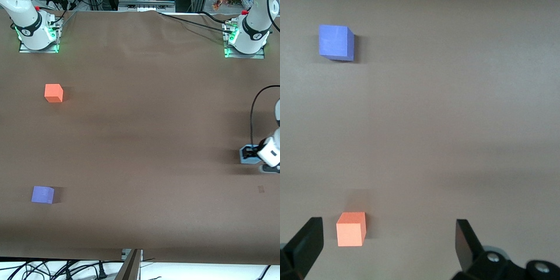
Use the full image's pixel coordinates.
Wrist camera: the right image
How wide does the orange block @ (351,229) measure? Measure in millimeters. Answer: 78 millimeters.
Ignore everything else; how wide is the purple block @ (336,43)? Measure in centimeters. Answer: 7.6 centimeters.
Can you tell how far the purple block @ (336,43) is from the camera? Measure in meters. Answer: 0.470 meters.
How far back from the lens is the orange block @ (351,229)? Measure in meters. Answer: 0.553 meters.
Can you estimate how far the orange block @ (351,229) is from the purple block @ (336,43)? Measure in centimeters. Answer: 43.0 centimeters.
